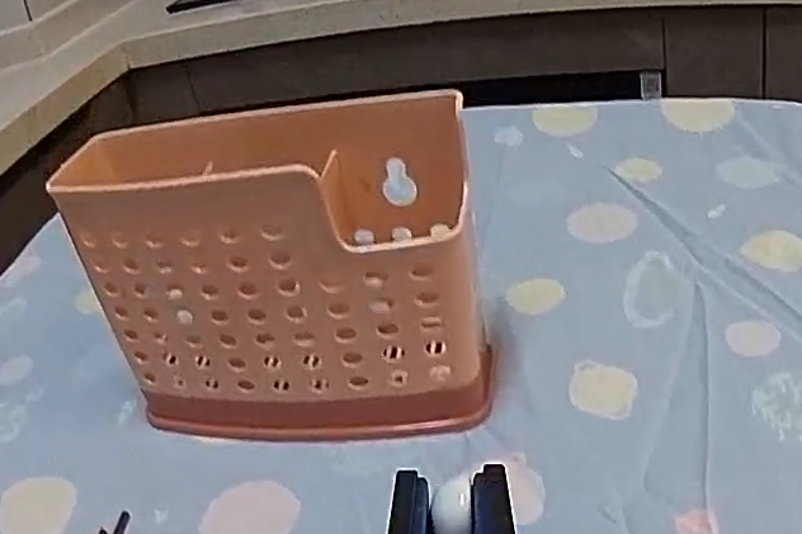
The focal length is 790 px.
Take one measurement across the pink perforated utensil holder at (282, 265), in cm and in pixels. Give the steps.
Real size: about 15.8 cm
Opposite edges: (251, 111), (287, 438)
Apparent size = sqrt((287 - 251)^2 + (438 - 111)^2) = 329 px
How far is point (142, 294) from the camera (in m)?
0.345
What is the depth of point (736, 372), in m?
0.374
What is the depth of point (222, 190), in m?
0.299
